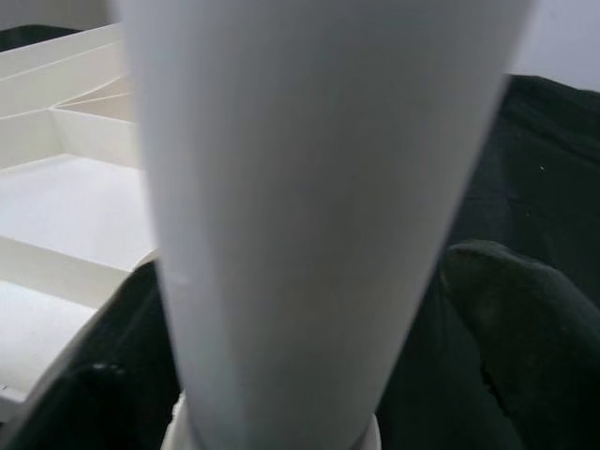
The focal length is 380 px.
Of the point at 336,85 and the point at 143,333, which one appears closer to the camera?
the point at 336,85

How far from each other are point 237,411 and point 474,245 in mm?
61

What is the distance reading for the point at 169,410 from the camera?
0.07m

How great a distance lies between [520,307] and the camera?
0.07 meters

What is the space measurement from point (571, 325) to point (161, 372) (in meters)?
0.07

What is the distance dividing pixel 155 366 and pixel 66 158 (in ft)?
0.83

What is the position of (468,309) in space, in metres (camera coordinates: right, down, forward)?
(0.037, 0.020, 0.084)

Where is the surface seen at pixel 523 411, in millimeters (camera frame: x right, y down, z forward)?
(39, 33, 65)

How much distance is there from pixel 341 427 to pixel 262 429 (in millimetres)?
14

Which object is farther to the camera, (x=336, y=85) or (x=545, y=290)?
(x=545, y=290)

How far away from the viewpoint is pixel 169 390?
6.7cm

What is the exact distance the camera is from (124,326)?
2.46 inches

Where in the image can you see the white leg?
[309, 216]

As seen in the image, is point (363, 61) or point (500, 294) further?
point (500, 294)

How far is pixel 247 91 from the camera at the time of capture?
0.126 ft

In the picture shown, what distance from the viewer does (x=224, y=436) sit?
67 millimetres

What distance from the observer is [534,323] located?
0.07 m

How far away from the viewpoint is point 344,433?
6.9 centimetres
